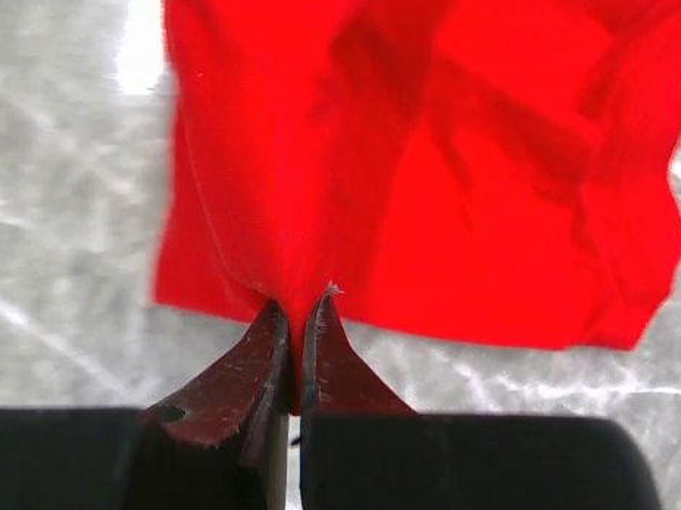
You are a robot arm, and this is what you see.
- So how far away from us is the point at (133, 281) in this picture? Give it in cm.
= 26.9
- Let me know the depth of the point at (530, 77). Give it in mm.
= 265
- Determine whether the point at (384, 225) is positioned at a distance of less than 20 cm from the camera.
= no
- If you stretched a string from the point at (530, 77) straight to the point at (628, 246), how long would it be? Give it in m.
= 0.094
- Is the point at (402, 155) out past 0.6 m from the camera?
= no
